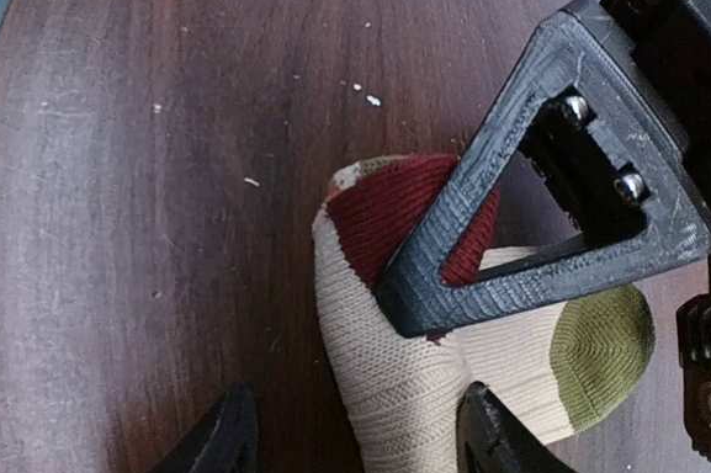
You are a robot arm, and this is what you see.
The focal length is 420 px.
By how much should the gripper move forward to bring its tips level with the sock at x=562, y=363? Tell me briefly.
It's 3.3 cm.
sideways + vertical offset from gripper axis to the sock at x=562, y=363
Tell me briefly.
You'd move 7.9 cm right and 2.9 cm down.
